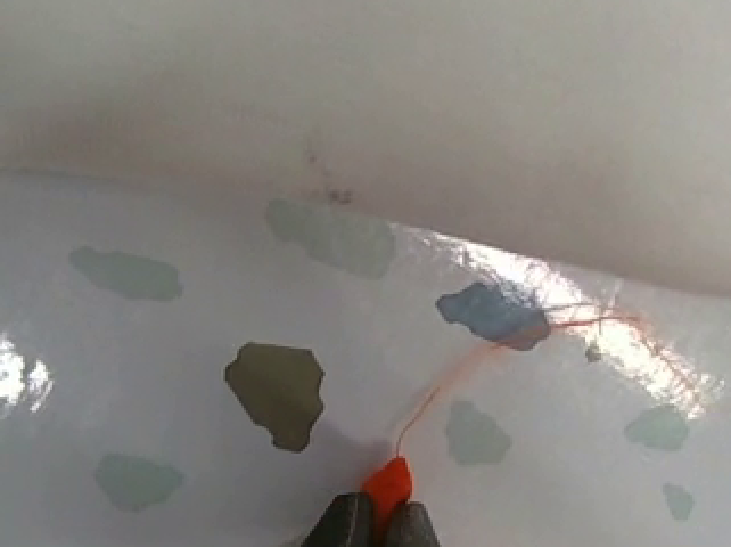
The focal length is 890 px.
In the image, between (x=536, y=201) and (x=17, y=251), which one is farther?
(x=17, y=251)

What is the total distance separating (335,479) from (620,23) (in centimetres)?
8.9

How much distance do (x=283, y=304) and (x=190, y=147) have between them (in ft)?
0.18

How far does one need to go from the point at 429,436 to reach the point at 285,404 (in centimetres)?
2.5

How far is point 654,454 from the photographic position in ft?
0.51

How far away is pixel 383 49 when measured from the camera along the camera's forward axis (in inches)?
3.45

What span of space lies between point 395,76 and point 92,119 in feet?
0.10

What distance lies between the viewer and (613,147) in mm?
97

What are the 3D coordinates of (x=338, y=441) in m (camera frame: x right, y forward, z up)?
(-0.005, 0.149, -0.028)

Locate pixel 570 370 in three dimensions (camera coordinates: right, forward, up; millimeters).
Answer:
(36, 152, -17)

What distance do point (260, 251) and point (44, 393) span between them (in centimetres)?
4.1

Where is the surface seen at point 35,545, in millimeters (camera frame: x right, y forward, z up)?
(-54, 146, -45)

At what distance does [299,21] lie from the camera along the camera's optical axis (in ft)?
0.28

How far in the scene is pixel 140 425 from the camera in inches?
5.68

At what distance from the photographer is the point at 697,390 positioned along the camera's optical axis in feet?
0.51

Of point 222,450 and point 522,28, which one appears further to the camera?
point 222,450

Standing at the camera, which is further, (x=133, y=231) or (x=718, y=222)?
(x=133, y=231)

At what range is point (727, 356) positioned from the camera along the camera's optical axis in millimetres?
155

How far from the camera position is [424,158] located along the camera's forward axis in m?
0.09

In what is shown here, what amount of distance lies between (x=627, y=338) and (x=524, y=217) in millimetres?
60

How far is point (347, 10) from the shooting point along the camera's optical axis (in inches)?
3.41
